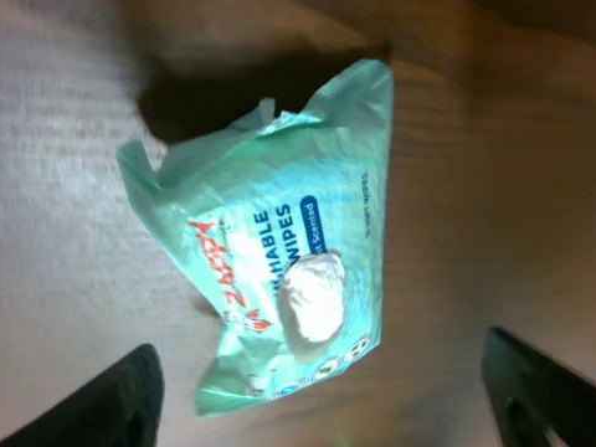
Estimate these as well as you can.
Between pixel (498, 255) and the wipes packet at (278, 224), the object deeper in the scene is pixel (498, 255).
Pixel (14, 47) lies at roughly 9.9 cm from the camera.
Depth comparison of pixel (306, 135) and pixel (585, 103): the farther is pixel (585, 103).
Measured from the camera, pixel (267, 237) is 10.2 cm away.
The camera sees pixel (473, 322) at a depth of 22.2 cm.
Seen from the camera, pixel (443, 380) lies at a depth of 25.5 cm.
